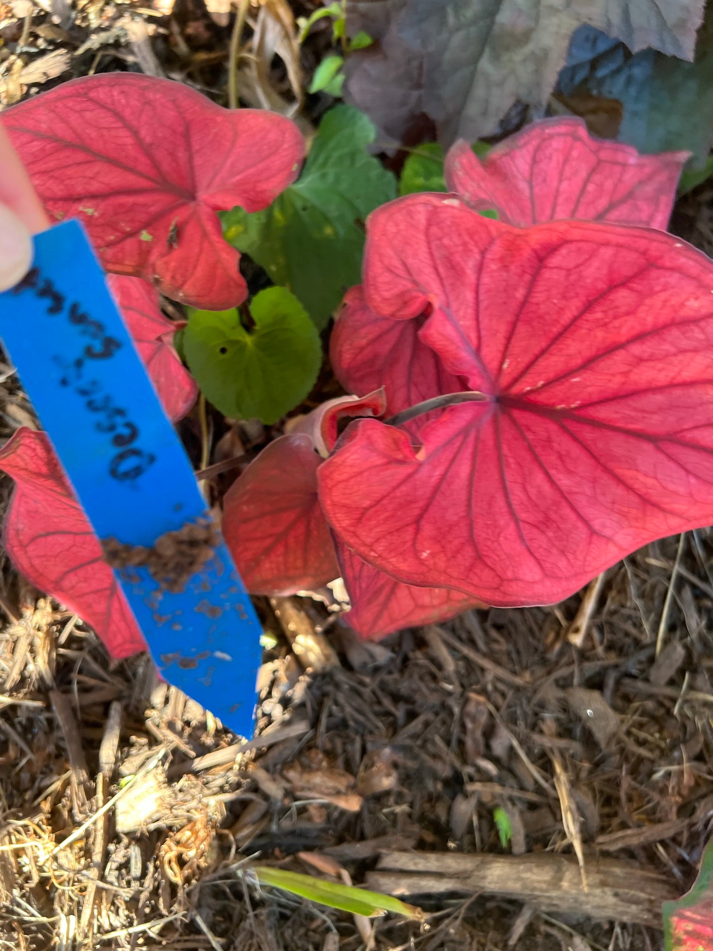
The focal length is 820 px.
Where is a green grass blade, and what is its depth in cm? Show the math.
Position in the image: (334, 894)
Endpoints: (251, 871), (424, 917)
Apparent size = √((424 - 251)² + (917 - 871)²) = 179 px
Actual size ≈ 6.1 cm
Depth = focal length · actual size / apparent size = 820 · 6.1 / 179 = 27.9 cm
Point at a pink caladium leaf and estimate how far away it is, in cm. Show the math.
Position in the image: (156, 175)
Endpoints: (5, 112), (259, 209)
Apparent size = √((259 - 5)² + (209 - 112)²) = 272 px
Actual size ≈ 7.9 cm
Depth = focal length · actual size / apparent size = 820 · 7.9 / 272 = 23.8 cm
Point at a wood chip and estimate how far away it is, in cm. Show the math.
Position in the image: (531, 883)
Endpoints: (372, 872), (674, 895)
Apparent size = √((674 - 372)² + (895 - 872)²) = 303 px
Actual size ≈ 11.1 cm
Depth = focal length · actual size / apparent size = 820 · 11.1 / 303 = 30.0 cm
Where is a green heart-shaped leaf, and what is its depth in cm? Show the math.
Position in the image: (319, 216)
Endpoints: (286, 286), (364, 115)
Apparent size = √((364 - 286)² + (286 - 115)²) = 188 px
Actual size ≈ 6.5 cm
Depth = focal length · actual size / apparent size = 820 · 6.5 / 188 = 28.4 cm
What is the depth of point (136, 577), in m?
0.184
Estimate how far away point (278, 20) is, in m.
0.312
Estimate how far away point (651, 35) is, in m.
0.260
